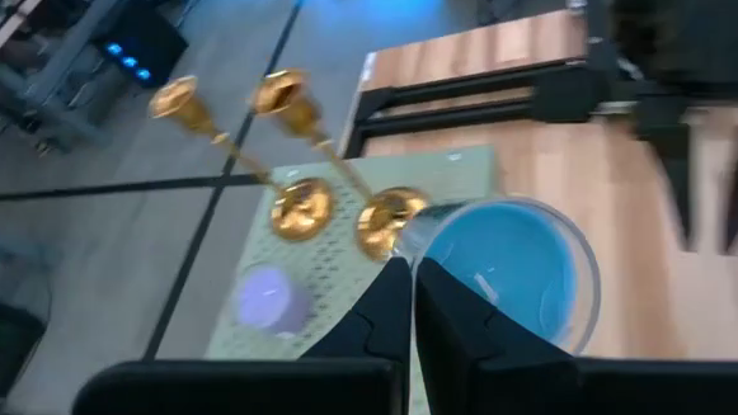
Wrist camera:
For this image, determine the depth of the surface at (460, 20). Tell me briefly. 2.16 m or so.
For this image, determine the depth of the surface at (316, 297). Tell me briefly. 0.34 m or so.
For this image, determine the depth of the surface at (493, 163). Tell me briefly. 0.33 m or so.
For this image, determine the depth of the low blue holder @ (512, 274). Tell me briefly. 0.12 m or so.
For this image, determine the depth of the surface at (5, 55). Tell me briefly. 2.89 m or so.
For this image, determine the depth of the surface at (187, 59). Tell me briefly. 3.54 m or so.
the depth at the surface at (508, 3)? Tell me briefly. About 1.89 m from the camera.
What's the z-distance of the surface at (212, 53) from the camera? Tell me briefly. Close to 3.35 m.
